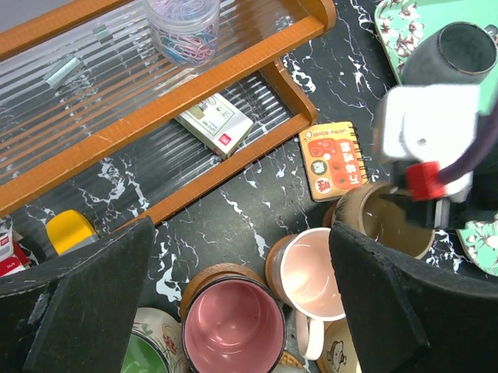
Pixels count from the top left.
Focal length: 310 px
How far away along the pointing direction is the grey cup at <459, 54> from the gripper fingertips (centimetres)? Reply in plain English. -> Projected onto the approach axis, the distance from the fingertips to the grey cup at <459, 54> comes to 32.7 centimetres.
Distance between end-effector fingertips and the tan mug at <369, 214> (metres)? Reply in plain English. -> The tan mug at <369, 214> is located 0.300 metres from the end effector's fingertips.
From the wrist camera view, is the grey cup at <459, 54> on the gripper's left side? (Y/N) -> N
